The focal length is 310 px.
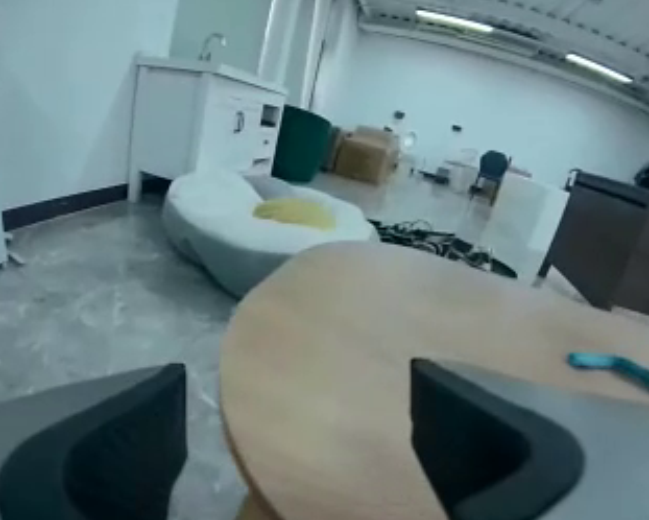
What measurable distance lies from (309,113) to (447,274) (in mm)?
2306

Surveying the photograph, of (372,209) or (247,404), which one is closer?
(247,404)

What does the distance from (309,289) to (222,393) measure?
0.174 metres

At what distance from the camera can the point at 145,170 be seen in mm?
1463

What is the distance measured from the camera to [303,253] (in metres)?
0.444

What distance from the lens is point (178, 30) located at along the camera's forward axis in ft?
5.020

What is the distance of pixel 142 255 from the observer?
3.668ft

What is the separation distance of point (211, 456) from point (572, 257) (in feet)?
6.738

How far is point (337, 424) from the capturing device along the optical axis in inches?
8.28

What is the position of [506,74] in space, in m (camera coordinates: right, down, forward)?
(3.339, -3.208, 4.622)

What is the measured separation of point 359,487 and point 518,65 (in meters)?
6.588

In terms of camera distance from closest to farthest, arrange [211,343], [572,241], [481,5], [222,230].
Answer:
[211,343] → [222,230] → [572,241] → [481,5]

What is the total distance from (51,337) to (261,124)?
1.683m

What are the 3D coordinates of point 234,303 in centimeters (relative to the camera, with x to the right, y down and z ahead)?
(-29.8, 15.1, 102.9)

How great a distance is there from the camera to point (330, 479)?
172mm

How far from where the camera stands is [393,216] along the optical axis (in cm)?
256.4

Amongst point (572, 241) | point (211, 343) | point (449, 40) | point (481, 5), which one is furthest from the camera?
point (449, 40)

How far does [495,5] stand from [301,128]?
3.668 m

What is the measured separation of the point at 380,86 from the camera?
5.271 metres

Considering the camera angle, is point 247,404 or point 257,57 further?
point 257,57

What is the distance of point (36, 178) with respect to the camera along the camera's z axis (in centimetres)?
99.3

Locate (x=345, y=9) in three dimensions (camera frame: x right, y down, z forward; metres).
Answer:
(0.387, -3.816, 3.896)

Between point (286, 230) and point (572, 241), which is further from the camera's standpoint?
point (572, 241)
